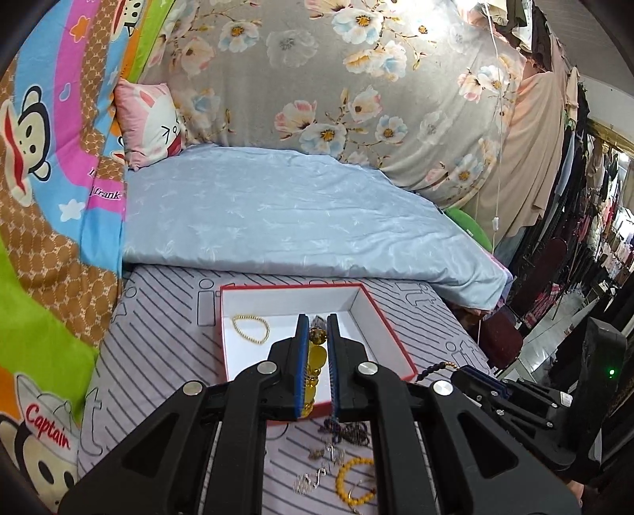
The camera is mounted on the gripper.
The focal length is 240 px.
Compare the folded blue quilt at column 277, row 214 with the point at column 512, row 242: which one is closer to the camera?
The folded blue quilt at column 277, row 214.
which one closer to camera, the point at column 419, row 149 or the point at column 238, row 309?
The point at column 238, row 309.
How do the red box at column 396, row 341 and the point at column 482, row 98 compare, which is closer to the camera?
The red box at column 396, row 341.
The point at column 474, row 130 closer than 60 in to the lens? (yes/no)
Yes.
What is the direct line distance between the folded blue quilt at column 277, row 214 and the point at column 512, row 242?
Roughly 57.3 in.
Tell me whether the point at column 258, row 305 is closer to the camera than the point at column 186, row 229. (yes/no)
Yes.
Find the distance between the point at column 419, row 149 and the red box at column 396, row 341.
Roughly 44.7 in.
